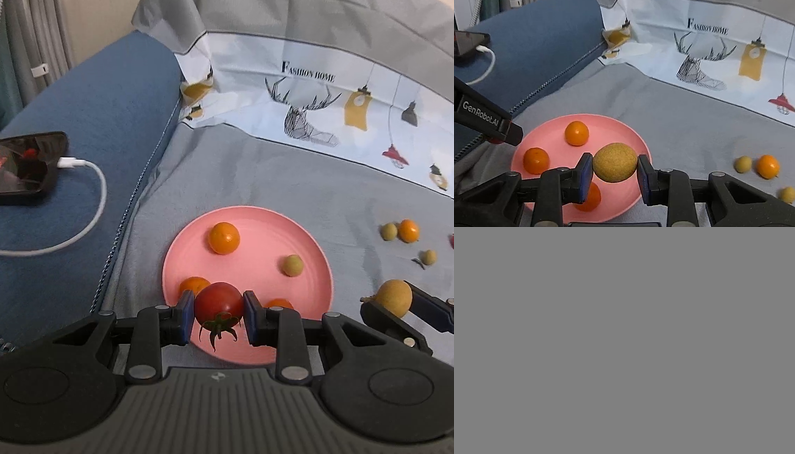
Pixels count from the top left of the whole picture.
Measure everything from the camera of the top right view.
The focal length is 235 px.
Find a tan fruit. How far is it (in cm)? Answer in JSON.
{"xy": [614, 161], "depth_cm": 13.5}
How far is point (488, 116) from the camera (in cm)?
11.6
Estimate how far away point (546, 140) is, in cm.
36.8
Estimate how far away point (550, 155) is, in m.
0.351
